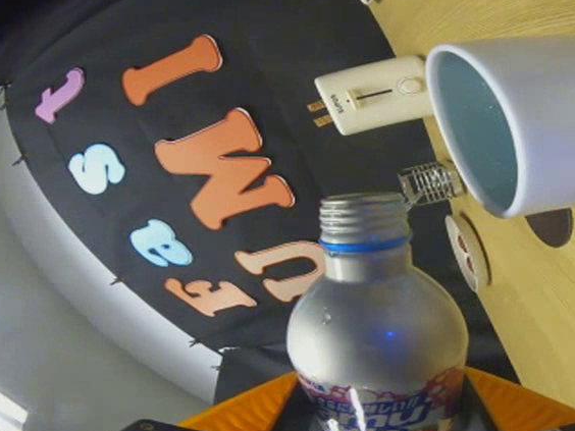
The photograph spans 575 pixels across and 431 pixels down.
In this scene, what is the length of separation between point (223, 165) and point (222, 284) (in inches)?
22.88

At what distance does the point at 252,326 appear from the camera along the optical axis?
57.70 inches

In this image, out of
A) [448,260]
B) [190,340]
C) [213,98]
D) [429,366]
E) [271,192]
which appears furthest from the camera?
[190,340]

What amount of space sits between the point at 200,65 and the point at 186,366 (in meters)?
1.92

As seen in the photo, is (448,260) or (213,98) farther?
(448,260)

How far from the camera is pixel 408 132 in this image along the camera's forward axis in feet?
2.68

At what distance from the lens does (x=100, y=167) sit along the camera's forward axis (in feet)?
2.94

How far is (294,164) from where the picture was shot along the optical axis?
90.4cm

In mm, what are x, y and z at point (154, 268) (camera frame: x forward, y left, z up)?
(1203, 521, -210)

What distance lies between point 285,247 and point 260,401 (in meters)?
1.02

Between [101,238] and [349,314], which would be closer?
[349,314]

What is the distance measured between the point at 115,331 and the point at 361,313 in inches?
80.81

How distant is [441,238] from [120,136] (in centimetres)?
109.8

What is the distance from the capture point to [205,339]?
1568 millimetres

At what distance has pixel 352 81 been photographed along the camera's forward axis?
0.42 meters

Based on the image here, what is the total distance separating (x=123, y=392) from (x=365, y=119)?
221.4 centimetres

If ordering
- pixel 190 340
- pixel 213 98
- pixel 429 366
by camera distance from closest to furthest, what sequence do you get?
pixel 429 366 → pixel 213 98 → pixel 190 340

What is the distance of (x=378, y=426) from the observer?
88mm

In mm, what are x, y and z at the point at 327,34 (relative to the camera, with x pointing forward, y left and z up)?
(659, -59, 480)

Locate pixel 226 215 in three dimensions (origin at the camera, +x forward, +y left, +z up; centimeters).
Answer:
(102.9, 19.0, 0.3)

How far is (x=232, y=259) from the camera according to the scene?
3.815 feet

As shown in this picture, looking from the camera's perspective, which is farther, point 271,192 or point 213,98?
point 271,192

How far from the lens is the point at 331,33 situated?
65.7 centimetres
